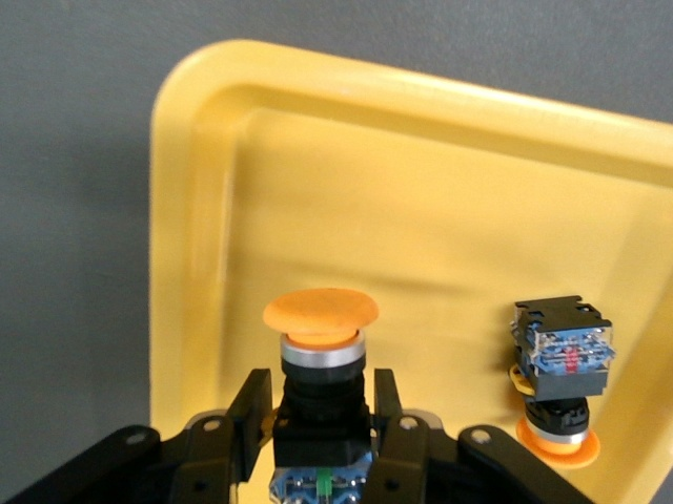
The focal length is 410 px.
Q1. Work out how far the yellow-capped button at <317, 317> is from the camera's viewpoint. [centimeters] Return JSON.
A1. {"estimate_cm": 13.0}

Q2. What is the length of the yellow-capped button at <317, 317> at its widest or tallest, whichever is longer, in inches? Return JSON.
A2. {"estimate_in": 1.5}

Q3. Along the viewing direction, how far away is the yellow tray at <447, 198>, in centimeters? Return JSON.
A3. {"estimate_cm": 18.9}

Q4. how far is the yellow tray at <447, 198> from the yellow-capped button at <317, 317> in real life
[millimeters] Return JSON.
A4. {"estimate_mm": 94}

